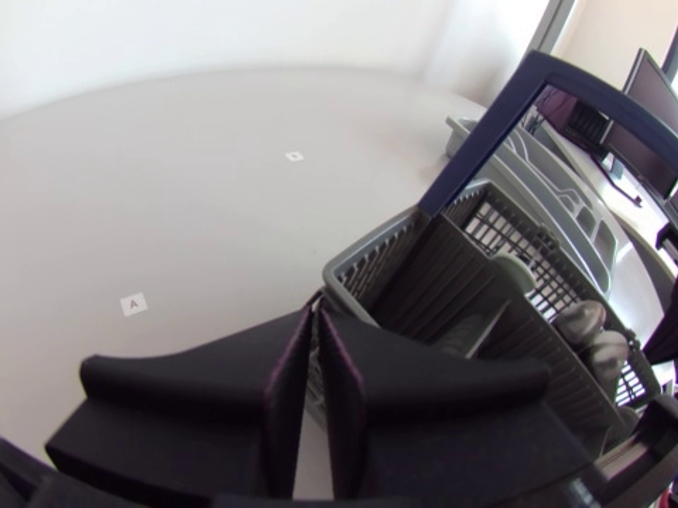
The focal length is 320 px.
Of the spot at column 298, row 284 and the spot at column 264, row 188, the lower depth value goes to the spot at column 298, row 284.
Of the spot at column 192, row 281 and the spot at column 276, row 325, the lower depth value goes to the spot at column 276, row 325.
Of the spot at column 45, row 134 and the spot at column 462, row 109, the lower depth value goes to the spot at column 45, row 134.
